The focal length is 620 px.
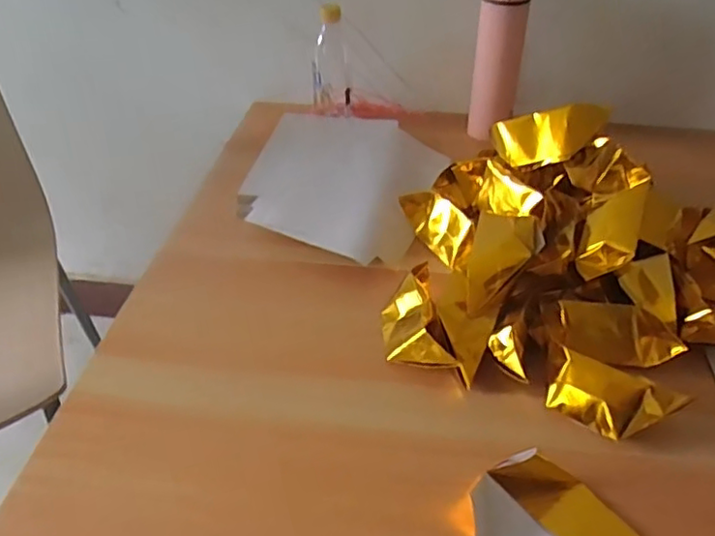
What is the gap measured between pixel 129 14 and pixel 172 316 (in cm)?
51.3

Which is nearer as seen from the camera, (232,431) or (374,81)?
(232,431)

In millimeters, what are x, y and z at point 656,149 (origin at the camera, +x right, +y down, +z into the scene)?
(448, -177, 922)

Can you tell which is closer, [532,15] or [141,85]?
[532,15]

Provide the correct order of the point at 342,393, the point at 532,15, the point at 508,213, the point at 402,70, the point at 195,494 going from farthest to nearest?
the point at 402,70, the point at 532,15, the point at 508,213, the point at 342,393, the point at 195,494

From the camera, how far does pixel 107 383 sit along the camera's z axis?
56.2cm

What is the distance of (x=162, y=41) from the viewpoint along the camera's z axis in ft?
3.014

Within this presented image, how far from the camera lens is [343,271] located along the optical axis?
2.181 feet

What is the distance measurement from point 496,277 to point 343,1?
1.679 ft

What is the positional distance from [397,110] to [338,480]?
1.986 ft

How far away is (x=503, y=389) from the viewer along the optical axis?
1.810ft

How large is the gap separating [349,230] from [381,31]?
0.342 meters

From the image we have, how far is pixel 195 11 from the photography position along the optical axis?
905 millimetres

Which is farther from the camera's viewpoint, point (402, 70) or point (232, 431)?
point (402, 70)

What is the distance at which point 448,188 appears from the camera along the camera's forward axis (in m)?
0.690

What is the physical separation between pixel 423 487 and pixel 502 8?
22.65 inches

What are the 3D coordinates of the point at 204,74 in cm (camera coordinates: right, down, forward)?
(-23.0, -29.2, 94.1)

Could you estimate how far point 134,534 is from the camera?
467mm

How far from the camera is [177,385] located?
574 millimetres

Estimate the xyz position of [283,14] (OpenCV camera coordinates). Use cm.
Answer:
(-10.7, -36.5, 89.7)

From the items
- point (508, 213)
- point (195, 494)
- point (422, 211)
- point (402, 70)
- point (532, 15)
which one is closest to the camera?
point (195, 494)

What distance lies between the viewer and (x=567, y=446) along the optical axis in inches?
20.05

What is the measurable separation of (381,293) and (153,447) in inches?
10.19
